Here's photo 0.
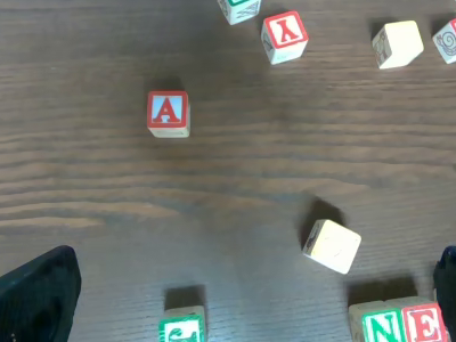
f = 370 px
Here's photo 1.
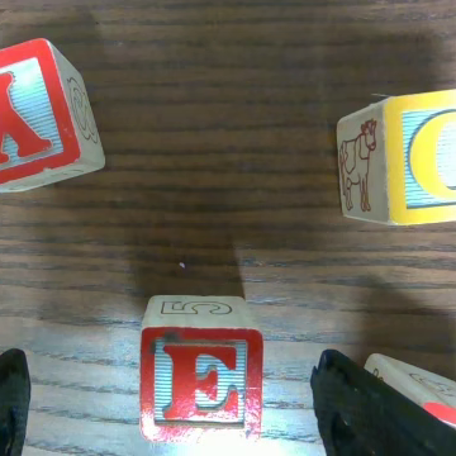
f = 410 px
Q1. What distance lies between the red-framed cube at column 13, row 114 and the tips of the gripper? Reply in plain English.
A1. Something like 2.7 in.

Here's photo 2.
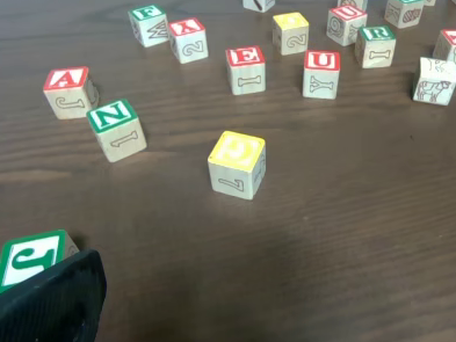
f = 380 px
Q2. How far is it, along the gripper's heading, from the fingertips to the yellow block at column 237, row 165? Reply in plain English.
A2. 5.3 in or so.

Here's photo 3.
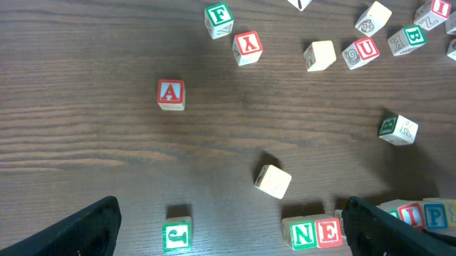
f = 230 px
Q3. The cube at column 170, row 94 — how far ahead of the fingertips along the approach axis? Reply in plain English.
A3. Around 7.6 in to go.

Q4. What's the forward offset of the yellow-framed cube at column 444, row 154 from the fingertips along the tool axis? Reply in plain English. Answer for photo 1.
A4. Estimated 0.8 in.

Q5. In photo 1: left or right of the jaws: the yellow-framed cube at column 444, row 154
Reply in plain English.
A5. Right, judging by the image.

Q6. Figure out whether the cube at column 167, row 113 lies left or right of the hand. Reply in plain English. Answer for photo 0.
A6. Should be left.

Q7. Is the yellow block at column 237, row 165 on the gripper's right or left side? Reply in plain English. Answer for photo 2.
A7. Going by the photo, left.

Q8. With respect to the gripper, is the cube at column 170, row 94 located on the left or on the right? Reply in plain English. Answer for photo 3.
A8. Should be left.

